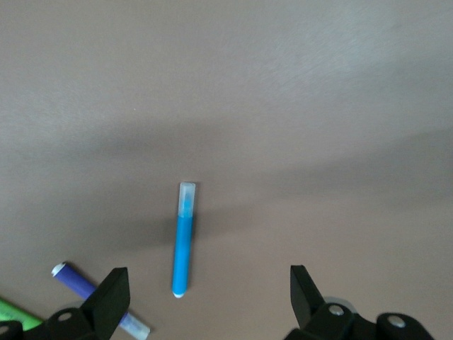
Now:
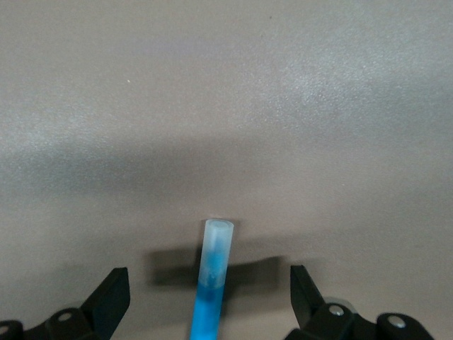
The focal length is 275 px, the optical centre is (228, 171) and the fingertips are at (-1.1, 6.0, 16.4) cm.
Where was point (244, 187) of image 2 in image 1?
[210, 159]
